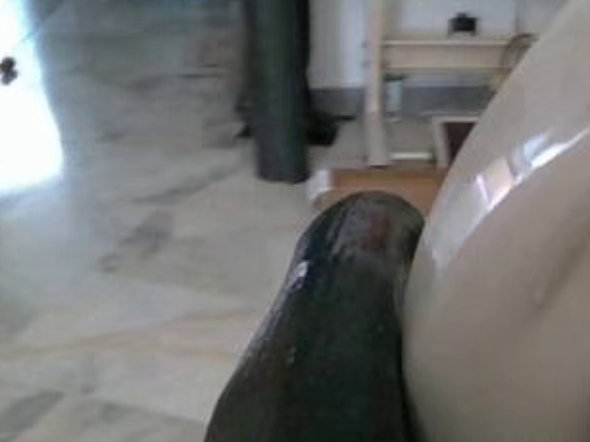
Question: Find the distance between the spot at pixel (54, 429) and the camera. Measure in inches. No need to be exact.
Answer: 44

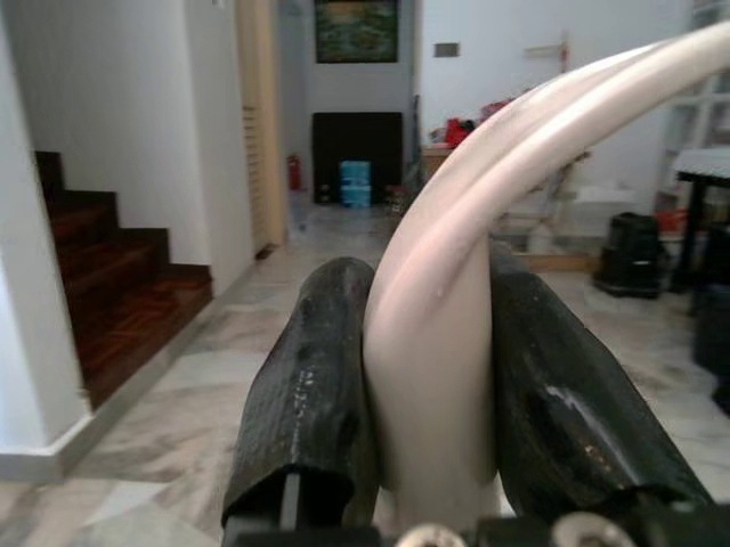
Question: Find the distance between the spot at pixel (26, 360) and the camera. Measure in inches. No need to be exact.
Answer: 41

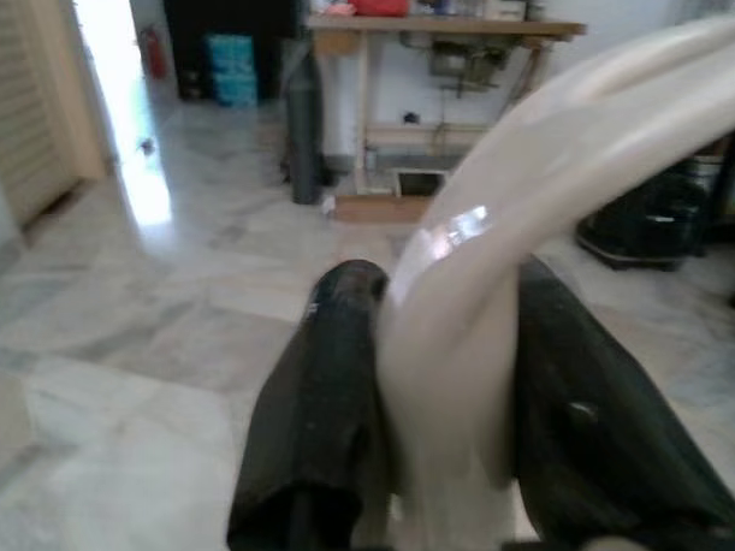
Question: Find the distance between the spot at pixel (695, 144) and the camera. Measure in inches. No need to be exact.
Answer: 3

